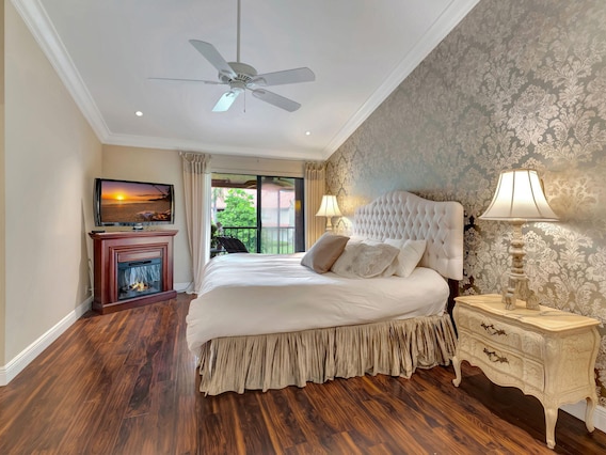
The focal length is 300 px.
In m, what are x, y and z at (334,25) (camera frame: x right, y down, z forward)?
(0.29, -1.83, 2.67)

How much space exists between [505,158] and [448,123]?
71 centimetres

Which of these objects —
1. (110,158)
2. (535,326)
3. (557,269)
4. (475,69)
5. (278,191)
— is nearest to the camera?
(535,326)

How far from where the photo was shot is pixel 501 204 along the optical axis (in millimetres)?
1866

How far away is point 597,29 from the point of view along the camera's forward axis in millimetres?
1697

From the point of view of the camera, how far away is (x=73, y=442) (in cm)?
160

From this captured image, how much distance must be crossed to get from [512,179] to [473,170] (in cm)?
73

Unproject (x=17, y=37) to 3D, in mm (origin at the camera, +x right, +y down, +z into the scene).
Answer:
(-2147, -1431, 2325)

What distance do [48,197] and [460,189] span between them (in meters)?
3.85

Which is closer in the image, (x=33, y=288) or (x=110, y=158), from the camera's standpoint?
(x=33, y=288)

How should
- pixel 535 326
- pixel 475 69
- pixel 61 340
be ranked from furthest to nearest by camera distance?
pixel 61 340, pixel 475 69, pixel 535 326

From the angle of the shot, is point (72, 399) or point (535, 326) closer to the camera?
point (535, 326)

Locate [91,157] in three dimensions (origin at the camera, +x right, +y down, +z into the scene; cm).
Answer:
(-286, -95, 415)

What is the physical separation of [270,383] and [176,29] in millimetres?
3059

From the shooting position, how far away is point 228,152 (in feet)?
17.0

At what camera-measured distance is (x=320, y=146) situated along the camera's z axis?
537 cm

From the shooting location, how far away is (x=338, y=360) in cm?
224

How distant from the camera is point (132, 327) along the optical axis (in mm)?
3386

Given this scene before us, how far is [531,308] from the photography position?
5.94 feet

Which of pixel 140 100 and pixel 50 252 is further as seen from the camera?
pixel 140 100

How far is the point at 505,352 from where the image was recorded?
176cm

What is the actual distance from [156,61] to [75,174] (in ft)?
5.49

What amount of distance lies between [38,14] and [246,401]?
3.39 metres
